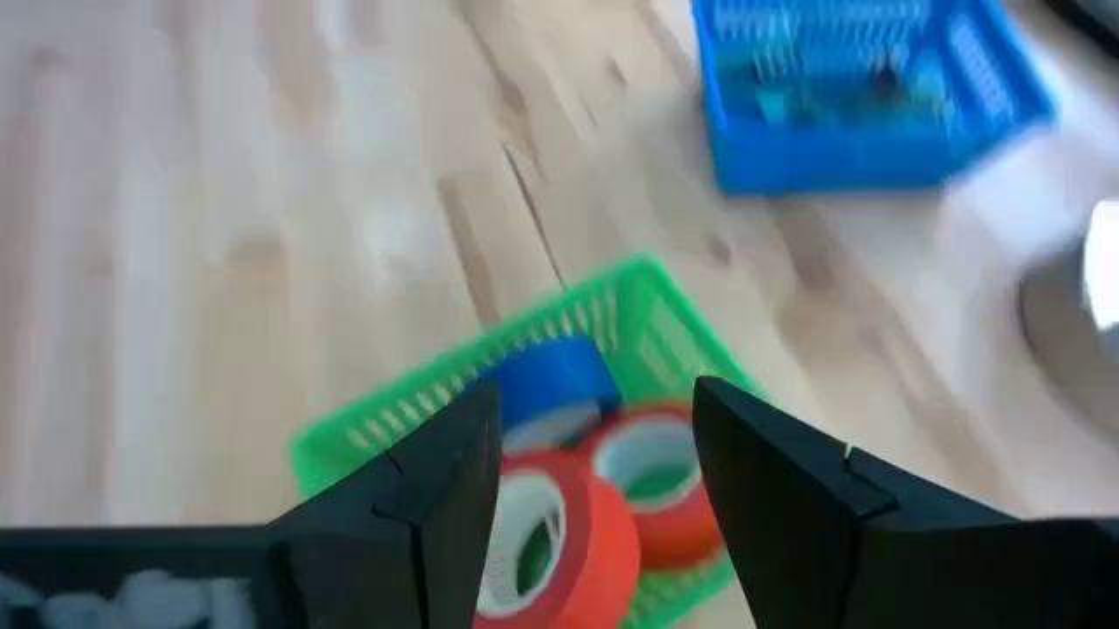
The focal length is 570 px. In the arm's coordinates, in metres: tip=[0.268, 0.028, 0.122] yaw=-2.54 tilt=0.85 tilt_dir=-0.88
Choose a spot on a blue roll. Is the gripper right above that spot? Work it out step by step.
Blue roll: pixel (551, 381)
Going straight down, the gripper lands at: (617, 490)
Gap right in the image: about -0.021 m
Gap up in the image: about 0.038 m
Image right, in the arm's axes = (cos(yaw), sin(yaw)) = (cos(-2.54), sin(-2.54)) = (-0.824, -0.566)
Image up, in the arm's axes = (-sin(yaw), cos(yaw)) = (0.566, -0.824)
Move = gap right * image right + gap up * image up = -0.021 * (-0.824, -0.566) + 0.038 * (0.566, -0.824) = (0.039, -0.019) m
Goal = tip + move = (0.268, 0.028) + (0.039, -0.019) = (0.307, 0.009) m
Length of the move = sqrt(0.039^2 + (-0.019)^2) = 0.043 m
Lined up (within 0.02 m)? 0.043 >= 0.02, so no
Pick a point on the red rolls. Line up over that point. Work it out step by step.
Red rolls: pixel (542, 525)
Going straight down, the gripper lands at: (617, 490)
Gap right in the image: about -0.025 m
Gap up in the image: about -0.008 m
Image right, in the arm's axes = (cos(yaw), sin(yaw)) = (cos(-2.54), sin(-2.54)) = (-0.824, -0.566)
Image up, in the arm's axes = (-sin(yaw), cos(yaw)) = (0.566, -0.824)
Move = gap right * image right + gap up * image up = -0.025 * (-0.824, -0.566) + (-0.008) * (0.566, -0.824) = (0.016, 0.021) m
Goal = tip + move = (0.268, 0.028) + (0.016, 0.021) = (0.284, 0.049) m
Length of the move = sqrt(0.016^2 + 0.021^2) = 0.026 m
Lined up to begin with (within 0.02 m)? 0.026 >= 0.02, so no
